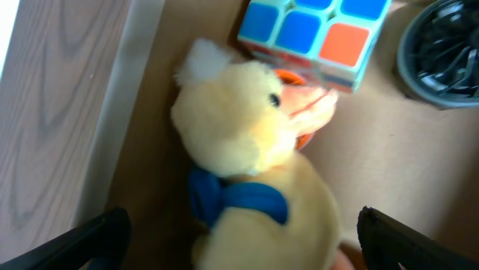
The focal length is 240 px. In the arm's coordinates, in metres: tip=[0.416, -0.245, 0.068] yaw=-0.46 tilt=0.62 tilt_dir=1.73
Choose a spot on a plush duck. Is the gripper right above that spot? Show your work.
Plush duck: pixel (247, 142)
Where the gripper would land: (238, 221)
Error right in the picture ≈ 0.005 m
Error up in the picture ≈ 0.031 m
Picture right, in the arm's axes = (cos(yaw), sin(yaw)) = (cos(-0.46), sin(-0.46)) = (0.896, -0.444)
Picture up, in the arm's axes = (-sin(yaw), cos(yaw)) = (0.444, 0.896)
Move = error right × picture right + error up × picture up = 0.005 × (0.896, -0.444) + 0.031 × (0.444, 0.896) = (0.018, 0.026) m
Goal = tip + move = (0.416, -0.245) + (0.018, 0.026) = (0.434, -0.219) m
Length of the move = √(0.018² + 0.026²) = 0.032 m
Lined up (within 0.02 m)? 0.032 ≥ 0.02, so no
